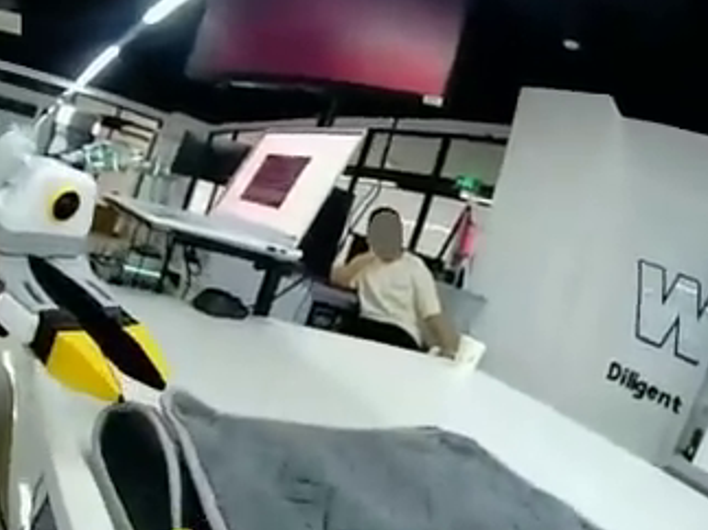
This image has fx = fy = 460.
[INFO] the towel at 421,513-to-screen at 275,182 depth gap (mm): 613
